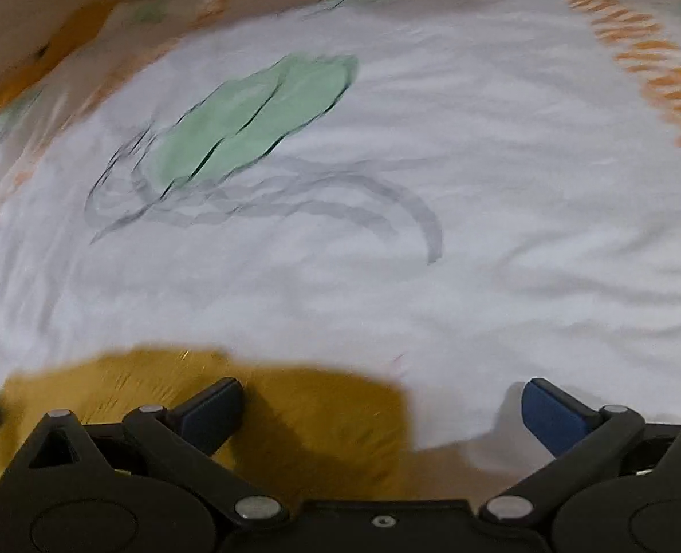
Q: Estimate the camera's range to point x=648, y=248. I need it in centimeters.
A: 15.5
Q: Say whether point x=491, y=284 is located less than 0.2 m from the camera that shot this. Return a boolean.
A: True
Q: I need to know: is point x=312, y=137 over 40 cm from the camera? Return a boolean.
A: False
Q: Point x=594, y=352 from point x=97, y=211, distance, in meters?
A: 0.376
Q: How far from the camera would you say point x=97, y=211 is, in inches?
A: 13.1
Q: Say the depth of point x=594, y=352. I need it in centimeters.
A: 13.3
